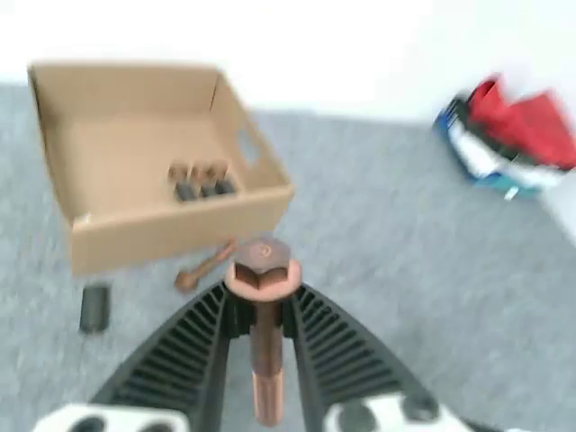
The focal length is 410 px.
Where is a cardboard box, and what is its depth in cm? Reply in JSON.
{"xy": [117, 121], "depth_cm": 44.4}
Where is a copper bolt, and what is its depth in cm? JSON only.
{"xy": [263, 274], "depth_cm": 11.8}
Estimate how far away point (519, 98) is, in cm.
70.7
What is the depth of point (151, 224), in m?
0.315
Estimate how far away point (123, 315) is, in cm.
32.1
